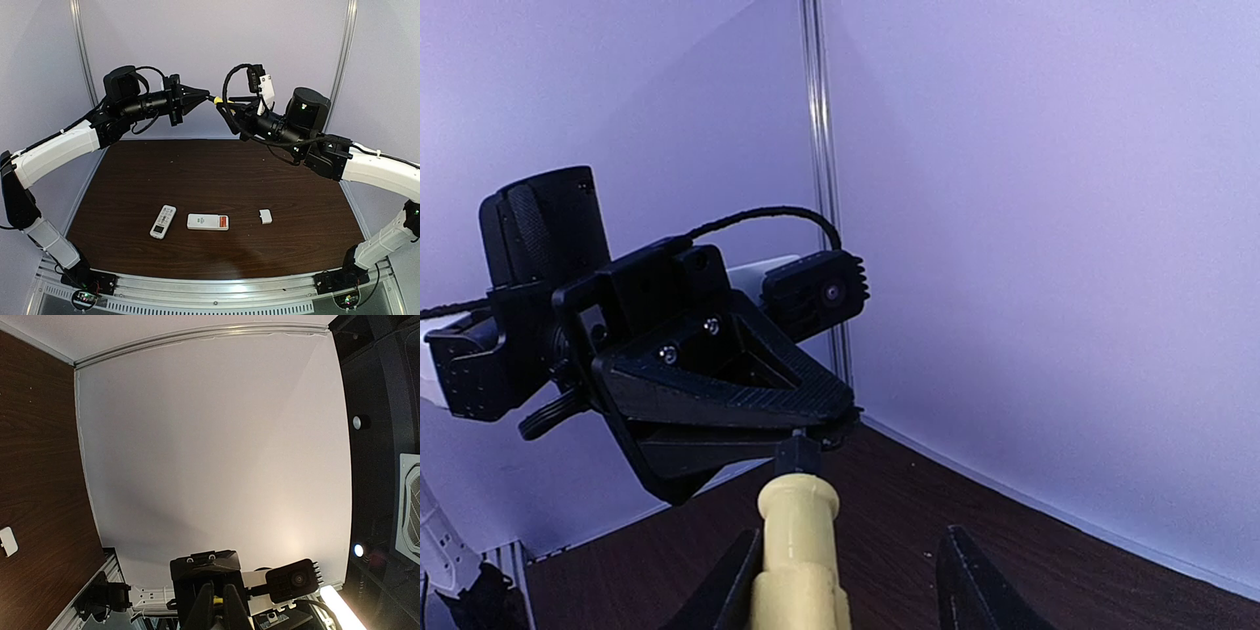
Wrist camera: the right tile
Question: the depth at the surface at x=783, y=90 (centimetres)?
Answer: Roughly 73.1 cm.

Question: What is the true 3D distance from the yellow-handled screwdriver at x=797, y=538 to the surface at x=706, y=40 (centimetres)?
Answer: 75.8 cm or so.

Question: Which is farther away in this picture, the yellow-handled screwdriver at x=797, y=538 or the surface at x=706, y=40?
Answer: I'd go with the surface at x=706, y=40.

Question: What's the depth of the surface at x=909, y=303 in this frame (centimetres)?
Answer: About 76.6 cm from the camera.

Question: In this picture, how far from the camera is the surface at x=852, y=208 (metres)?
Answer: It's 0.811 m away.

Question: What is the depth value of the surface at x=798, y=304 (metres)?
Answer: Looks like 0.213 m.

